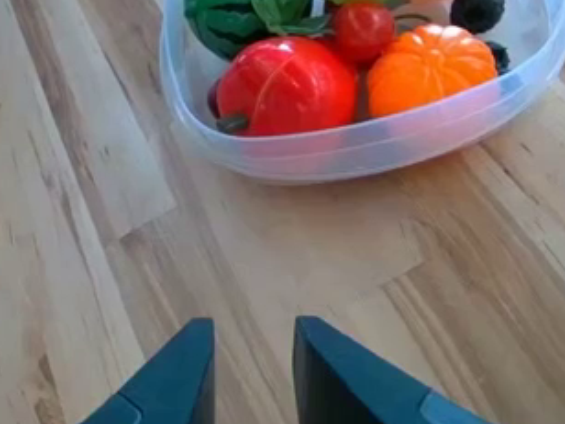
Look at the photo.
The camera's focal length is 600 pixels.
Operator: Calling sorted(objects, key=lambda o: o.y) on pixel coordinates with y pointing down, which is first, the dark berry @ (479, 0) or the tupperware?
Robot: the dark berry
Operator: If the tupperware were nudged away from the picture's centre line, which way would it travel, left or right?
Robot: right
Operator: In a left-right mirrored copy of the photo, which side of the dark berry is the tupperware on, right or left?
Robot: right
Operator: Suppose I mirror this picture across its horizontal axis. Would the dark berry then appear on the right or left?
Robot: right
